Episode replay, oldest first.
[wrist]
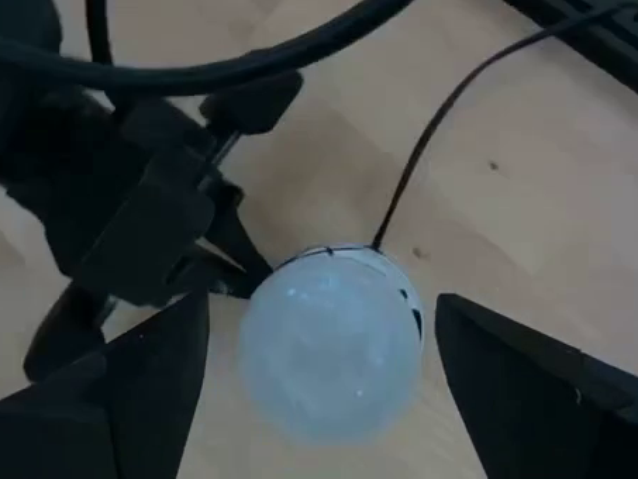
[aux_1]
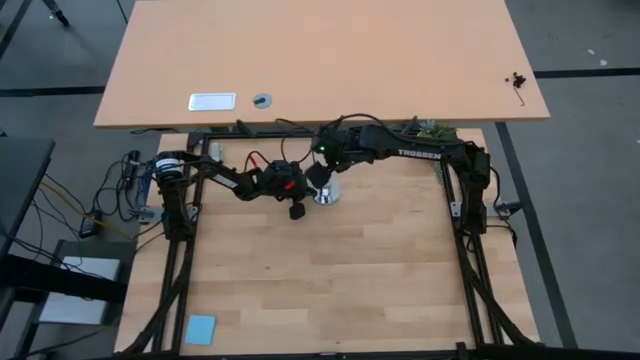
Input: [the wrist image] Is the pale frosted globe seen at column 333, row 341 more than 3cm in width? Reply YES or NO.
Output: YES
